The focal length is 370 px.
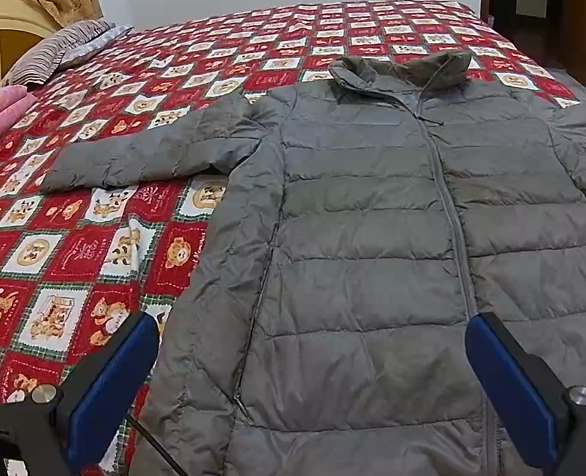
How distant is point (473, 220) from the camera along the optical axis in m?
0.321

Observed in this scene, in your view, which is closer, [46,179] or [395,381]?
[395,381]

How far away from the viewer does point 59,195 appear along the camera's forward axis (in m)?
0.517

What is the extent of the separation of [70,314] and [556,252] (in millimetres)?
481

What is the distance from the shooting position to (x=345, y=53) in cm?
76.1

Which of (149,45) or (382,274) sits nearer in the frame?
(382,274)

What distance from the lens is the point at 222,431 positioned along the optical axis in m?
0.232

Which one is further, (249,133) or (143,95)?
(143,95)

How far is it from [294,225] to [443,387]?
0.672 feet

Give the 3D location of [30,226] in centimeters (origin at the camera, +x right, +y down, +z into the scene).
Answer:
(-40.0, -0.9, 46.5)

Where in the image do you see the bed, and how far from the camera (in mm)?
(67, 251), 415 mm

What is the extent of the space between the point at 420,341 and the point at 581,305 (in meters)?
0.149

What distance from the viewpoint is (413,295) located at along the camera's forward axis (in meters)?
0.284

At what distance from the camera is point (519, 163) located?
1.203ft

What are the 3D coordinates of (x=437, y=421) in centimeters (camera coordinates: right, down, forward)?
(9.5, 12.5, 21.5)

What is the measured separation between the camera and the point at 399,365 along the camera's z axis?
24.7 centimetres

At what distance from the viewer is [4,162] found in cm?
66.9

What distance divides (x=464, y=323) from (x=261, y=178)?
0.260 m
